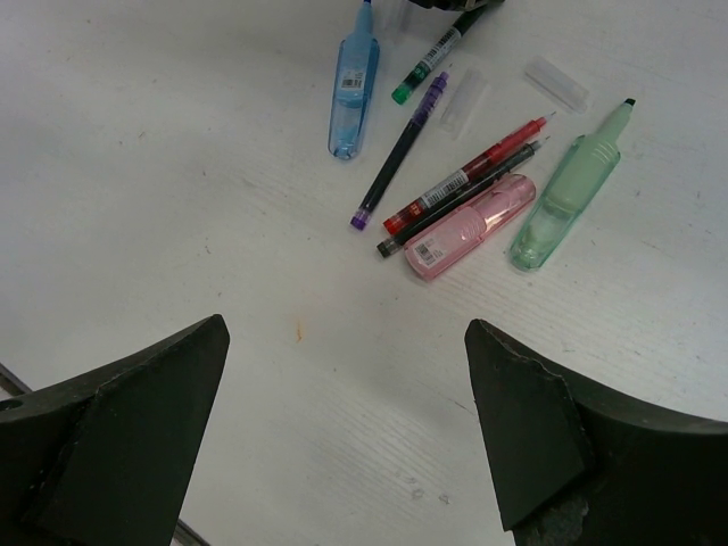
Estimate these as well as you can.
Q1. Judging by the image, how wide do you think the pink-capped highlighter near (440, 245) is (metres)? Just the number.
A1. 0.024

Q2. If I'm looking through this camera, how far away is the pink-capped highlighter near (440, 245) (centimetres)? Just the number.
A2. 26.1

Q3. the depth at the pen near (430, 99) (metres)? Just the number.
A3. 0.284

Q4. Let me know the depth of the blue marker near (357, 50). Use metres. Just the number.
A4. 0.293

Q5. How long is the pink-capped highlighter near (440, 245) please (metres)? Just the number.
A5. 0.086

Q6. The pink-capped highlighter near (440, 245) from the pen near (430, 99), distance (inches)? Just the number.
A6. 3.8

